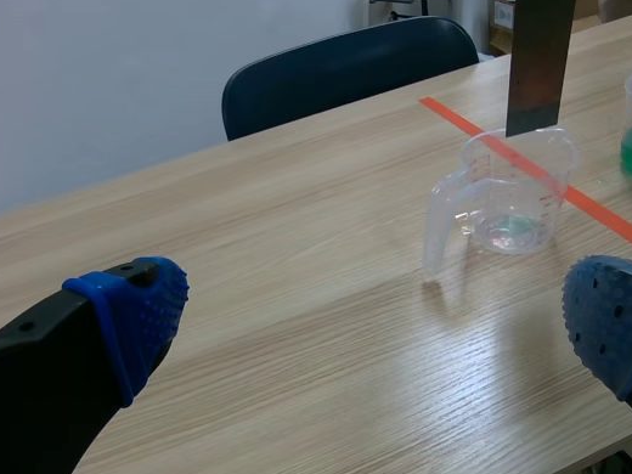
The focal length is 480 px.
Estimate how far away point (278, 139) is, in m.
0.688
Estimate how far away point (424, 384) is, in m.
0.343
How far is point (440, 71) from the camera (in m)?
0.796
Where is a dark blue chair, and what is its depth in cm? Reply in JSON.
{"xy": [346, 68], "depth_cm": 77.3}
